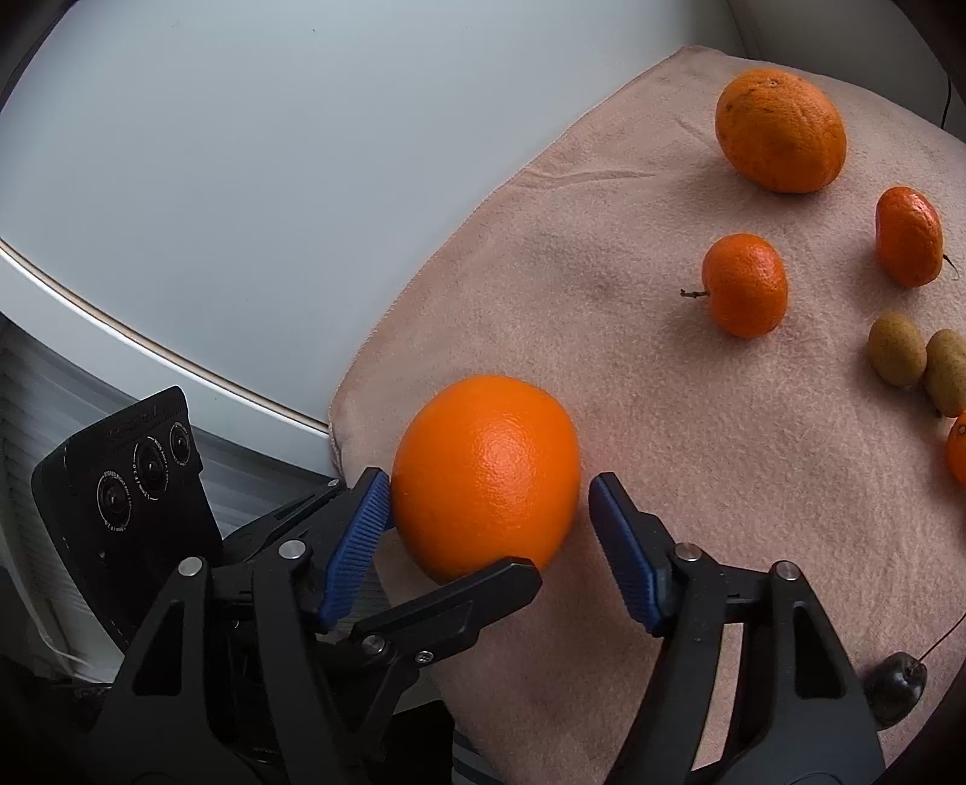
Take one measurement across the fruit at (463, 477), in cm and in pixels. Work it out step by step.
True span ≈ 6.0 cm
Opposite edges: (390, 488), (579, 462)
Span in the image = sqrt((579 - 390)^2 + (488 - 462)^2) = 191 px
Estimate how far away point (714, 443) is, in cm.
10.9
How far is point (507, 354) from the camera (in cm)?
18.1
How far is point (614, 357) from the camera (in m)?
0.146
